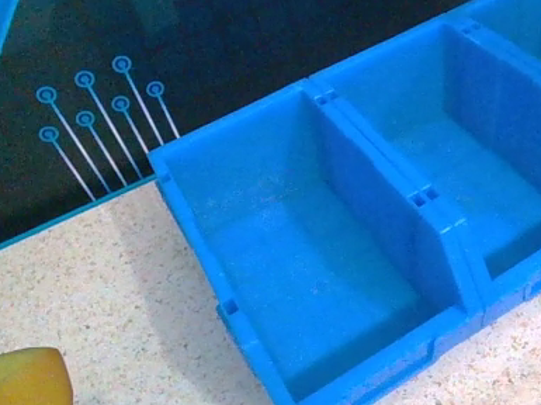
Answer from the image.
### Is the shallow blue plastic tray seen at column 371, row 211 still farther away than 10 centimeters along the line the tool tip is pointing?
Yep.

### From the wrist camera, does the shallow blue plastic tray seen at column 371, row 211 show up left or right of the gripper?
Right.

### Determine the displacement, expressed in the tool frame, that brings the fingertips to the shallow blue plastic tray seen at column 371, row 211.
2.8 centimeters to the right; 15.8 centimeters down; 32.7 centimeters forward.

